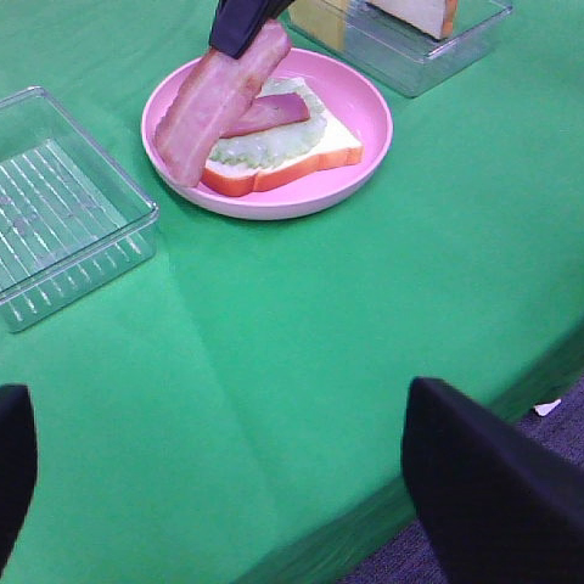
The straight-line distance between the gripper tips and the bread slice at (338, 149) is 40.9 centimeters.
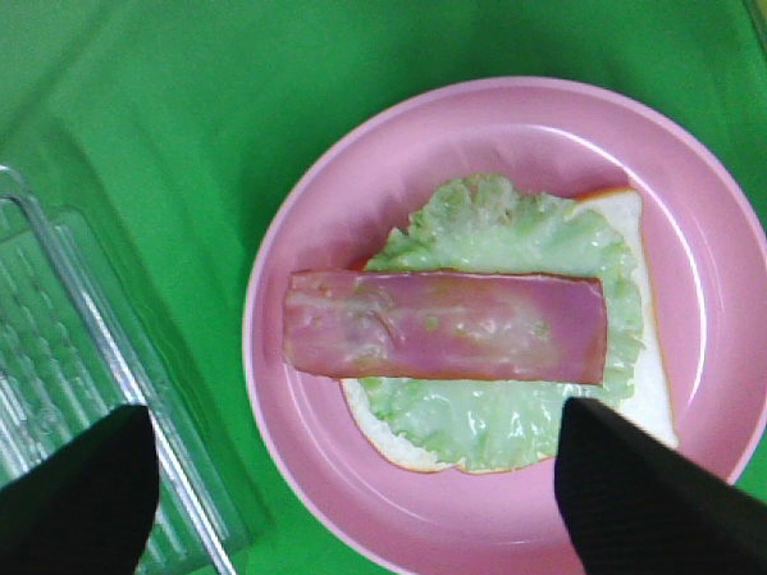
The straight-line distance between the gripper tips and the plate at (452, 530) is 18.6 centimeters.
